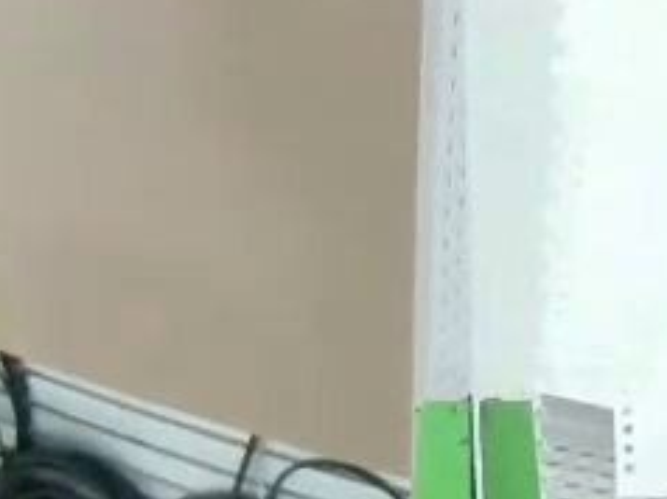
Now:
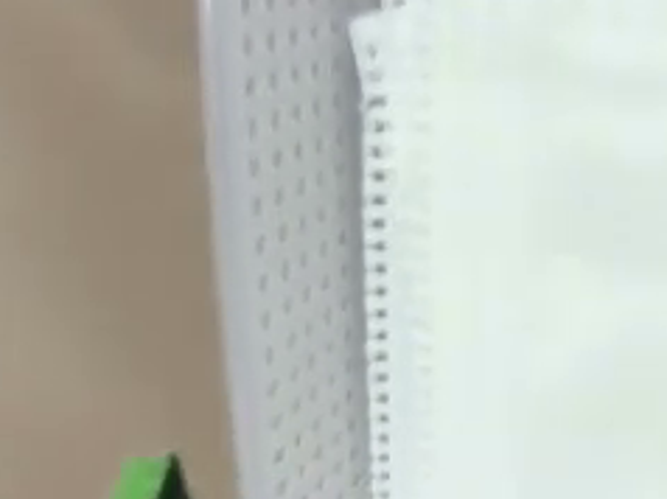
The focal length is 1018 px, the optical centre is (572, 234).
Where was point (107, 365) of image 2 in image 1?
[265, 212]
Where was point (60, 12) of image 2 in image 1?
out of view
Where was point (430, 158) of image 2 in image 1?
[587, 31]
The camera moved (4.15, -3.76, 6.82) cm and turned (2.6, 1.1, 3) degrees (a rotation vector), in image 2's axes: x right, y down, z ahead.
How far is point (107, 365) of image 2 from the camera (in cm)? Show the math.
Same point in image 1: (265, 212)
Lens distortion: too large to triangulate
Estimated depth: about 39.8 cm
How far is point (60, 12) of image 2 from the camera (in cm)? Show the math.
Same point in image 1: out of view, so can't triangulate
Estimated depth: about 35.6 cm
